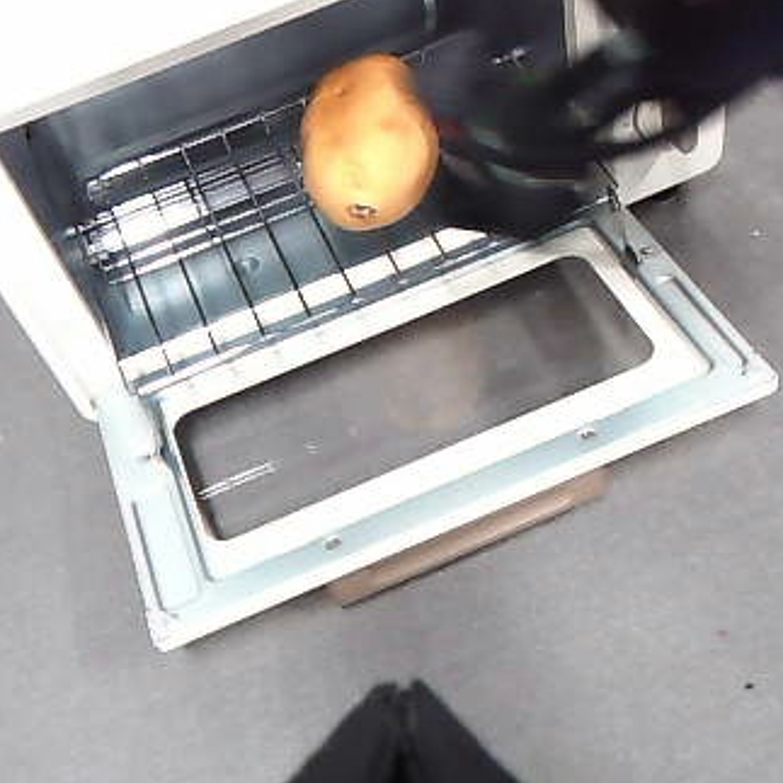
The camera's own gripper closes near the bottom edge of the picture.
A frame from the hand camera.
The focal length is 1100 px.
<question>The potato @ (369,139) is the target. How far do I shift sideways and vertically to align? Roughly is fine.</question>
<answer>left 14 mm and up 49 mm</answer>
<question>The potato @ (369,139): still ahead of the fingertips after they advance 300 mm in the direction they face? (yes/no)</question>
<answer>yes</answer>
